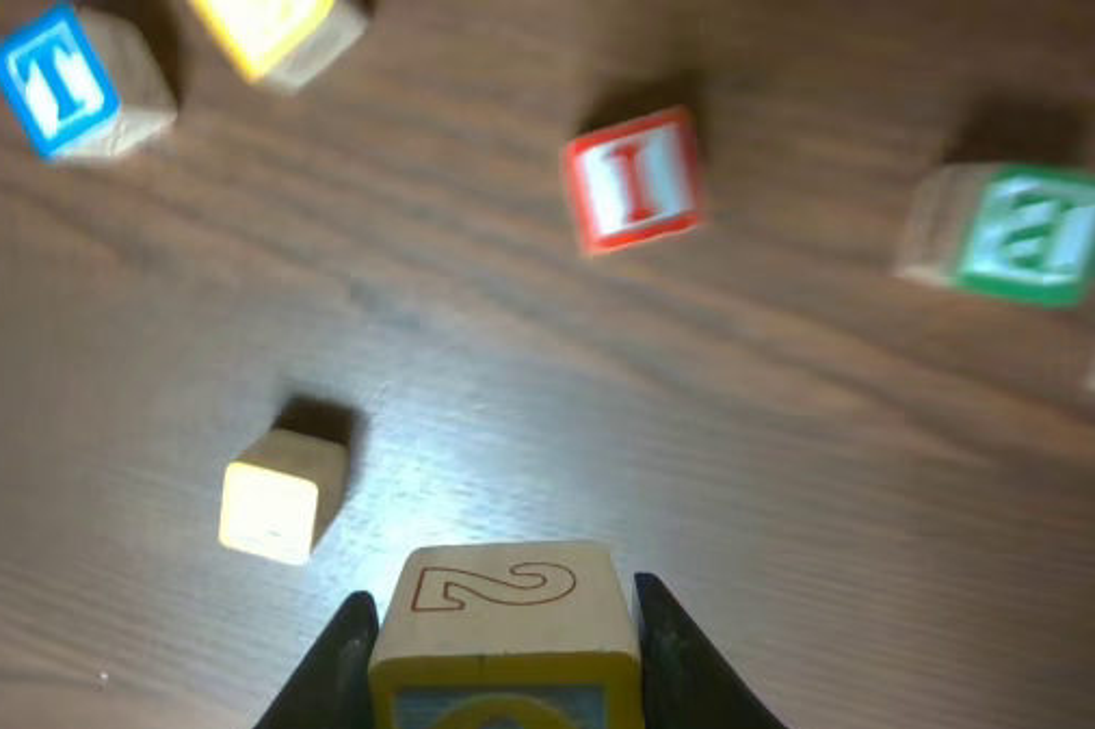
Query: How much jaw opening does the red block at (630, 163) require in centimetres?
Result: Probably around 3 centimetres.
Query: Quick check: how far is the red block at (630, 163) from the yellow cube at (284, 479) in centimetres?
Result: Somewhere around 14 centimetres.
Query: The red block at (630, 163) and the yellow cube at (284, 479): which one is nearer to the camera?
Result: The red block, I think.
